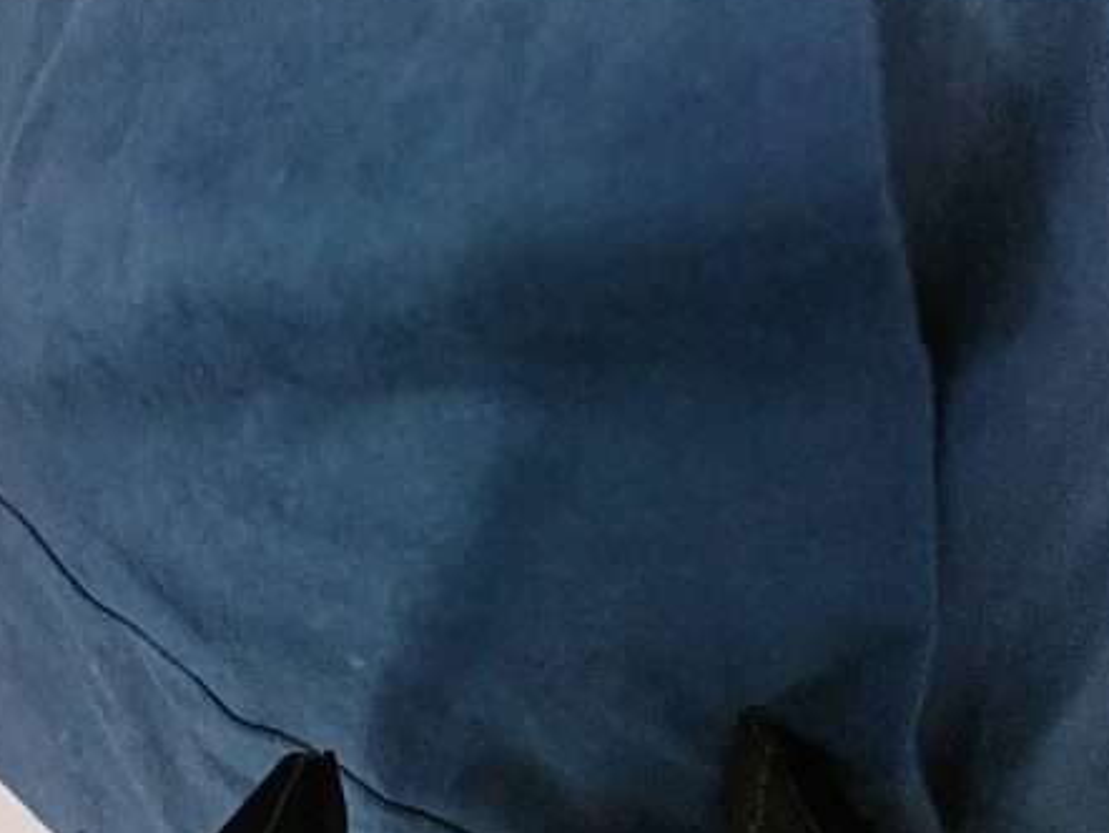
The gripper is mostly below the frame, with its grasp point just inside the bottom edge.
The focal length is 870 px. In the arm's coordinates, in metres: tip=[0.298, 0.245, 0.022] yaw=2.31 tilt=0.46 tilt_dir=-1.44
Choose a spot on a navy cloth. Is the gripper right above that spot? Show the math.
Navy cloth: at (462, 277)
Where the gripper would land: (553, 765)
Offset right in the image ≈ -0.010 m
Offset up in the image ≈ 0.060 m
Image right, in the arm's axes = (cos(yaw), sin(yaw)) = (cos(2.31), sin(2.31)) = (-0.674, 0.739)
Image up, in the arm's axes = (-sin(yaw), cos(yaw)) = (-0.739, -0.674)
Move = offset right · image right + offset up · image up = -0.010 · (-0.674, 0.739) + 0.060 · (-0.739, -0.674) = (-0.038, -0.048) m
Target = tip + move = (0.298, 0.245) + (-0.038, -0.048) = (0.260, 0.197) m
Distance to move = √((-0.038)² + (-0.048)²) = 0.061 m
Lined up (within 0.02 m)? 0.061 ≥ 0.02, so no
